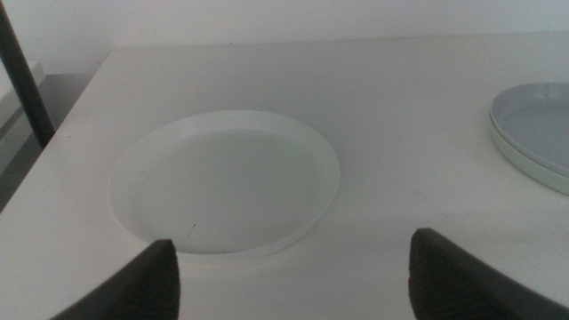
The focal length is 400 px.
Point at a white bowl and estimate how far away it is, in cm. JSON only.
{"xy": [225, 180], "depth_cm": 34.9}
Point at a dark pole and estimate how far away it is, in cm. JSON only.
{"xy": [21, 76], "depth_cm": 37.3}
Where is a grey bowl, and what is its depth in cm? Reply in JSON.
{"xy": [538, 116], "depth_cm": 42.8}
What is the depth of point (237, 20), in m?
0.581
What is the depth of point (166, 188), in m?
0.342
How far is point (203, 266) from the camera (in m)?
0.279
